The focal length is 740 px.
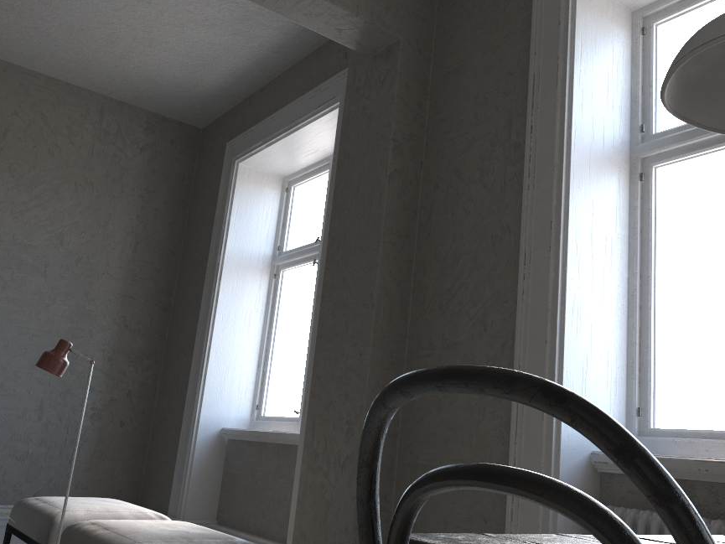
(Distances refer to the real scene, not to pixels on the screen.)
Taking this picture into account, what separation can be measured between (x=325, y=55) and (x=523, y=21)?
70.5 inches

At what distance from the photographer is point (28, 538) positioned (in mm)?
3585

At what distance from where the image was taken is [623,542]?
1.78ft

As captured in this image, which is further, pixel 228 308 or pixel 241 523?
pixel 228 308

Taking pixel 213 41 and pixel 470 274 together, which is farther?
pixel 213 41

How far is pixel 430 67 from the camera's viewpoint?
3.65 meters

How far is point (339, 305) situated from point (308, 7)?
4.52 ft

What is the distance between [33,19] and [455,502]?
402 cm

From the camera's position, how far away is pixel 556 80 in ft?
9.37

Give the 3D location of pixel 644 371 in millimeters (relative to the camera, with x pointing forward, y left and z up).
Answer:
(2735, -1064, -376)

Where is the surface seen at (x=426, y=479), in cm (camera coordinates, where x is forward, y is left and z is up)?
(69, -6, -19)

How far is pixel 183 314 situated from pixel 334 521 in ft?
9.48

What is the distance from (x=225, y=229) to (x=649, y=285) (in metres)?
3.29

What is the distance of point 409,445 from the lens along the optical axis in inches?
125

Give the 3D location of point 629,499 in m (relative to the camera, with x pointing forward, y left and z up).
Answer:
(2.48, -0.91, -0.78)

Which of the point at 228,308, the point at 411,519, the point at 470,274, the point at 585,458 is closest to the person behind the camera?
the point at 411,519

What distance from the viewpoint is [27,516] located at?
3702 mm

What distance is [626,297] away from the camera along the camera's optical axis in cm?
283

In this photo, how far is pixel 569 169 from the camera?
2.74m

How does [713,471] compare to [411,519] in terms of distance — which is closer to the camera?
[411,519]

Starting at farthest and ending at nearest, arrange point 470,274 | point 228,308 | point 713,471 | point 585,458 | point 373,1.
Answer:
point 228,308 → point 373,1 → point 470,274 → point 585,458 → point 713,471

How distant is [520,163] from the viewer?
297 cm

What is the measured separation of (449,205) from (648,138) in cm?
88
